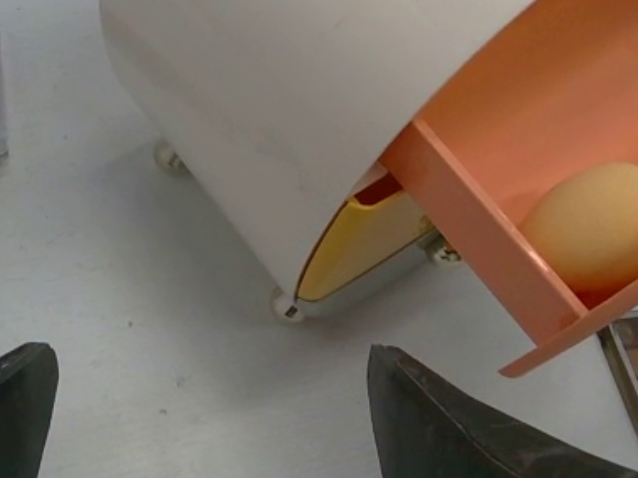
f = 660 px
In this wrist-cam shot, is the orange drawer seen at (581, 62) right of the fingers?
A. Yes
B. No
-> A.
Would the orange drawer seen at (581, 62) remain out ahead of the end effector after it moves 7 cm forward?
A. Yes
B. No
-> A.
